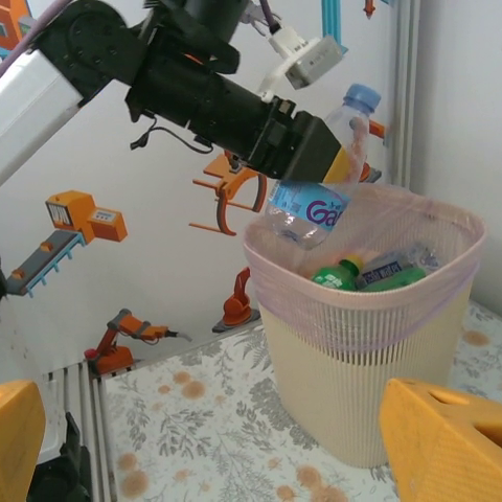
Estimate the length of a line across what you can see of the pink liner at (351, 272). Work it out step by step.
True size ≈ 27.1 cm
Opposite edges: (261, 302), (485, 230)
Size in pixels = sqrt((485 - 261)^2 + (302 - 230)^2) = 235 px
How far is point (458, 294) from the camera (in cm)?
44.0
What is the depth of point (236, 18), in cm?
34.2
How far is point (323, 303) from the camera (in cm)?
42.5
